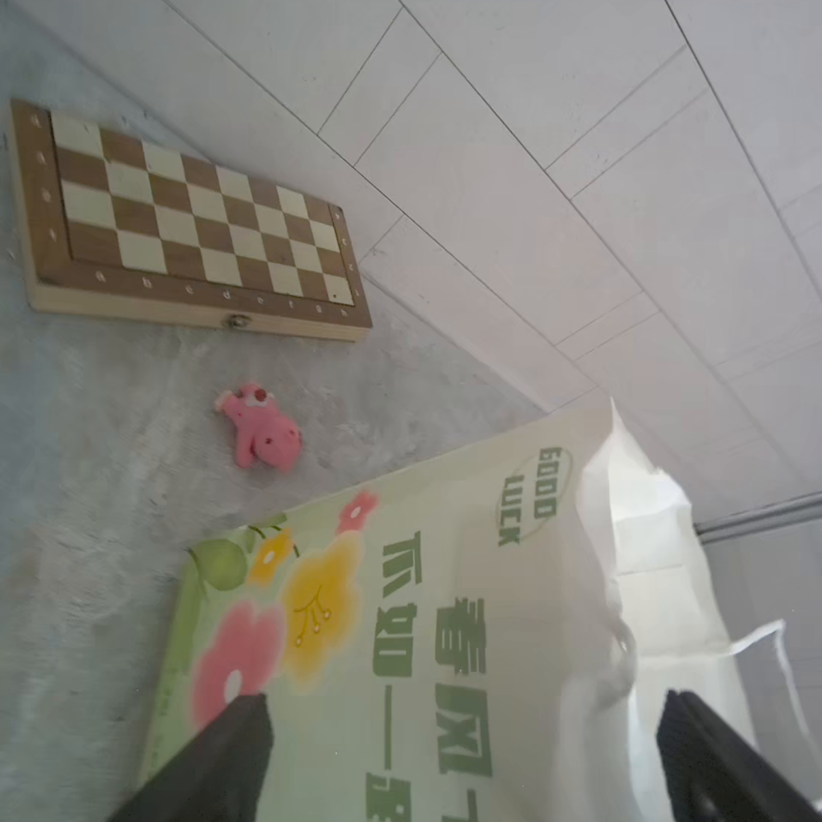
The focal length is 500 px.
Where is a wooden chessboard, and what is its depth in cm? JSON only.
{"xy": [158, 236], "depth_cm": 34.0}
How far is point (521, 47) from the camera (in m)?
0.37
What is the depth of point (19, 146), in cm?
29.8
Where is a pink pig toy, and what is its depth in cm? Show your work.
Position in the image: (267, 435)
Endpoints: (236, 438), (290, 418)
Span in pixels = √((290 − 236)² + (438 − 418)²) = 58 px
Real span ≈ 3.9 cm
Depth = focal length × real span / span in pixels = 500 × 3.9 / 58 = 33.6 cm
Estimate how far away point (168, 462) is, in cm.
32.7
